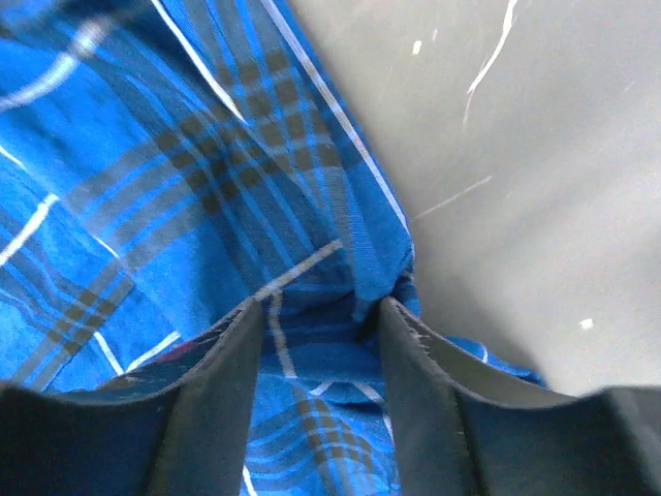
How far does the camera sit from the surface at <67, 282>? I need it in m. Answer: 0.174 meters.
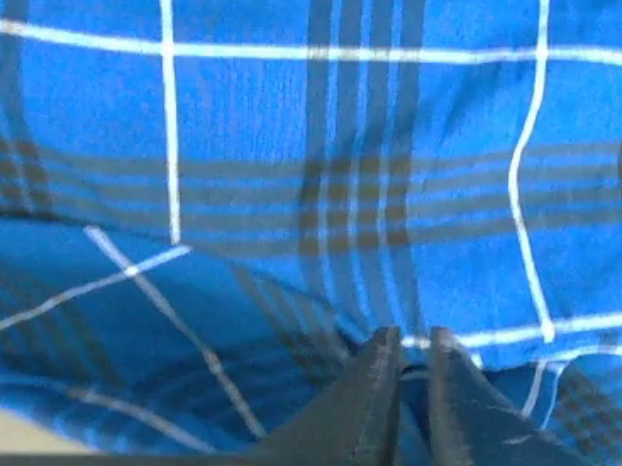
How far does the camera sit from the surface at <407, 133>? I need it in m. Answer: 0.225 meters.
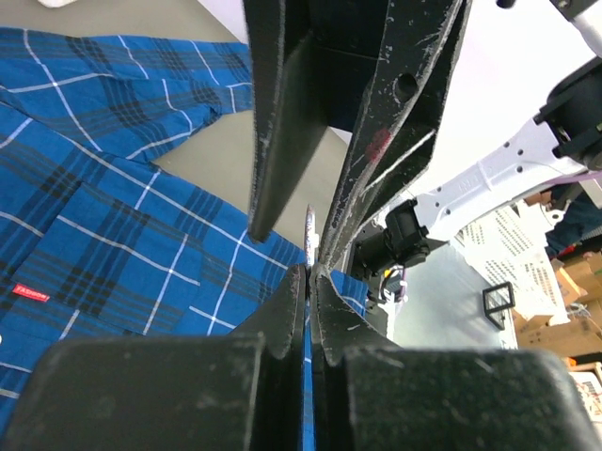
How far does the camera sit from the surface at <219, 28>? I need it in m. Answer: 0.669 meters.
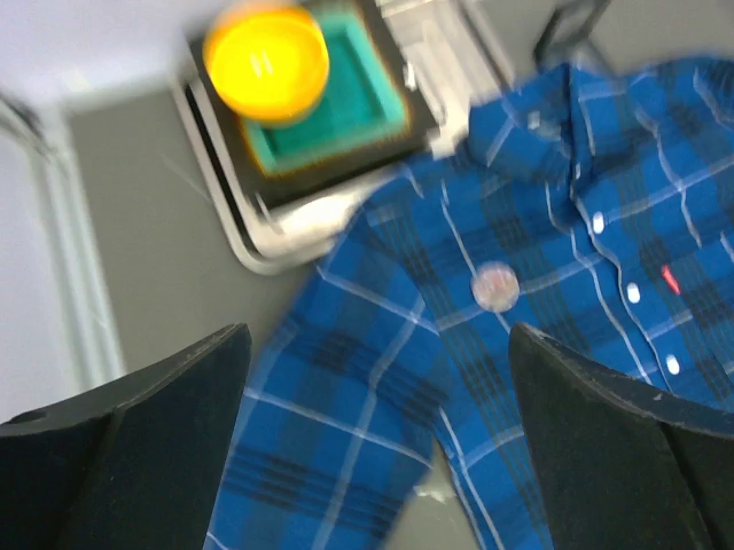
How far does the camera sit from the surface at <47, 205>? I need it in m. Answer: 0.465 meters.
